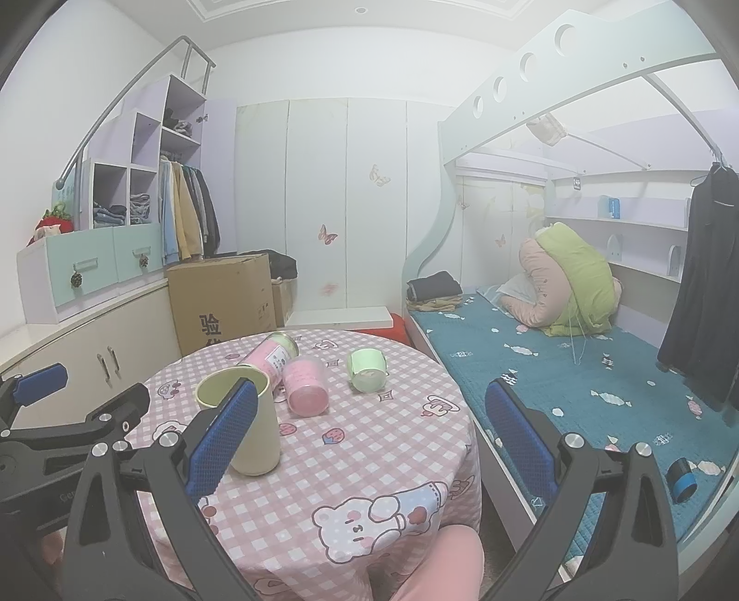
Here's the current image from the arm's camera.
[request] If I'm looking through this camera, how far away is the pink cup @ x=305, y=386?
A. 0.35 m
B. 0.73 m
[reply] A
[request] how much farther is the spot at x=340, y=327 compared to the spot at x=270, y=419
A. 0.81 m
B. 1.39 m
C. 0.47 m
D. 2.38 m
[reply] B
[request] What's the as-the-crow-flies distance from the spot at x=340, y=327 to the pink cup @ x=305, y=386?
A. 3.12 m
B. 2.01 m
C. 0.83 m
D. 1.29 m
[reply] D
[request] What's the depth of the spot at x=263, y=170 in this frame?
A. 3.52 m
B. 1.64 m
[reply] B
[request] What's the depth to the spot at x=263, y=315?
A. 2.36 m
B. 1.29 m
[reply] B
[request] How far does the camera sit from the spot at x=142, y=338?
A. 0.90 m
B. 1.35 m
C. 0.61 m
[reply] A
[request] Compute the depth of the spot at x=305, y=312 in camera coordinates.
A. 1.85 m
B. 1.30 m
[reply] A
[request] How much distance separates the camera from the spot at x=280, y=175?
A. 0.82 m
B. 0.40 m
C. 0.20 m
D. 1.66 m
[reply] D
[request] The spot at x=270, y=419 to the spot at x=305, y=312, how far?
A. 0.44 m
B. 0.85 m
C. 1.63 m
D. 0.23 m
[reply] C
